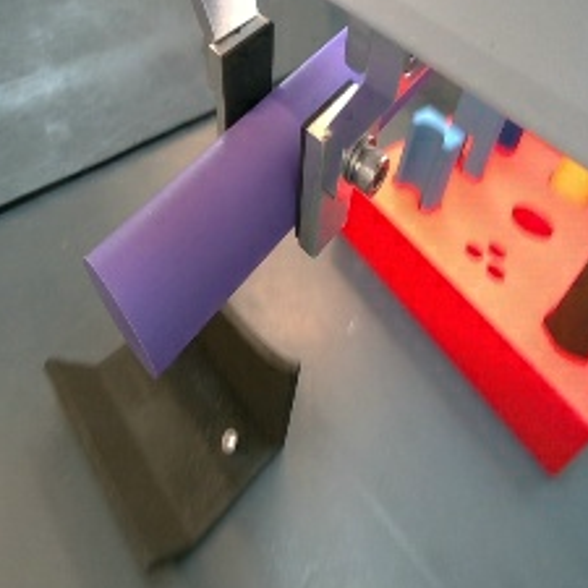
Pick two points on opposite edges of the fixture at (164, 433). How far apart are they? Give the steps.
Actual size ~ 12.3 cm
Opposite edges: (92, 469), (298, 369)
Size in the image = sqrt((298 - 92)**2 + (469 - 369)**2) = 229 px
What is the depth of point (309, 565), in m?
0.242
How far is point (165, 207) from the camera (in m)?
0.125
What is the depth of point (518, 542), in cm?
25.9
